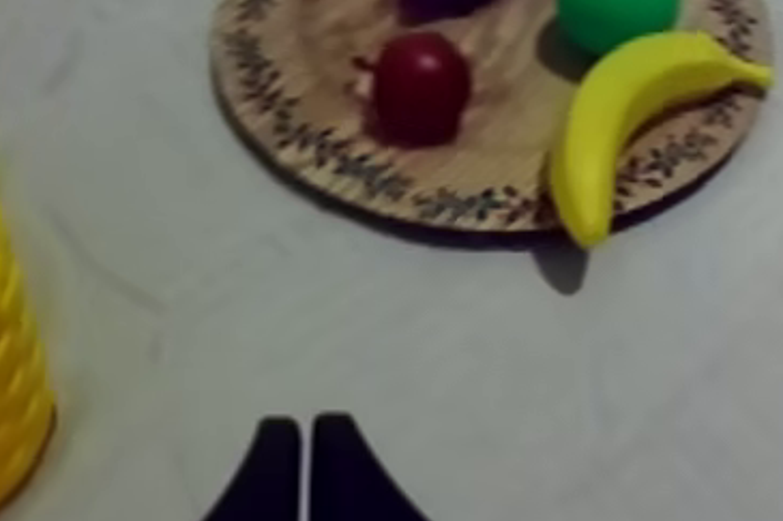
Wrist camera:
dist the banana near (672,67) to the round wooden board near (307,22)? Answer: About 204 mm
How wide should I open the fingers to get around the small red fruit? Answer: About 47 mm
I'd like to know which is nearer the camera: the round wooden board or the small red fruit. Answer: The small red fruit
Can you tell how far the banana is from the camera? Answer: About 353 mm
